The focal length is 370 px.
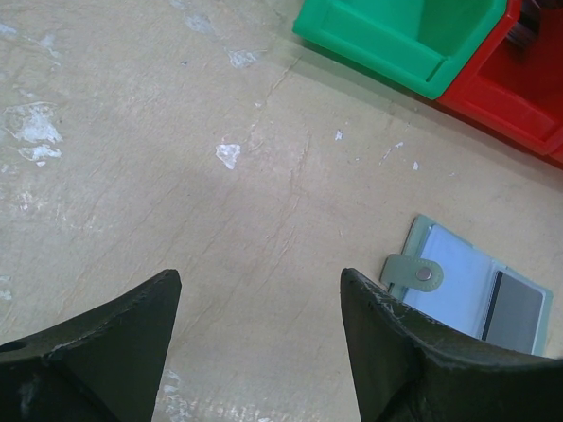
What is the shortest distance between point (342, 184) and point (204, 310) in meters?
0.13

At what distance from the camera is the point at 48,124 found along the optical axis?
8.25 inches

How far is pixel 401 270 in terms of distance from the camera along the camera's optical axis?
252 millimetres

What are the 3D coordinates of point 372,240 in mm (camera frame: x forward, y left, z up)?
(273, -67, -22)

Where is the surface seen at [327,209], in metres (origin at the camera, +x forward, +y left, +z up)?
(0.264, -0.033, 0.001)

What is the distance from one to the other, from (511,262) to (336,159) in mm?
187

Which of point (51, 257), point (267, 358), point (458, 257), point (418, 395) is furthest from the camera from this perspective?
point (458, 257)

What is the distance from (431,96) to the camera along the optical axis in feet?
0.89

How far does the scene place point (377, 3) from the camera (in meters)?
0.30

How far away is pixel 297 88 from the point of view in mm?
267

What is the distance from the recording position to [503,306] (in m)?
0.30

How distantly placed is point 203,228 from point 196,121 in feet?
0.23

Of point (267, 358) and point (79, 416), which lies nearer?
point (79, 416)

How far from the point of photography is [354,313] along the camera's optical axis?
0.12 meters

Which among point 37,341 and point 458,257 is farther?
point 458,257

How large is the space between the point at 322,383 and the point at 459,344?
195 millimetres

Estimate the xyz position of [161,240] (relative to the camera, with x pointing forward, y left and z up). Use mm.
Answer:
(223, 73, -18)

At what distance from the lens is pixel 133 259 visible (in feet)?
0.71

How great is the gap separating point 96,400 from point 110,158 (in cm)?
17.0

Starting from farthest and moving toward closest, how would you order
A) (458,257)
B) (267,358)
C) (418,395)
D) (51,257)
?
(458,257)
(267,358)
(51,257)
(418,395)

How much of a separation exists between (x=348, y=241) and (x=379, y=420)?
0.581 ft

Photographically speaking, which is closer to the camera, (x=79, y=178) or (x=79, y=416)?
(x=79, y=416)

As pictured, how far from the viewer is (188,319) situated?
223 millimetres
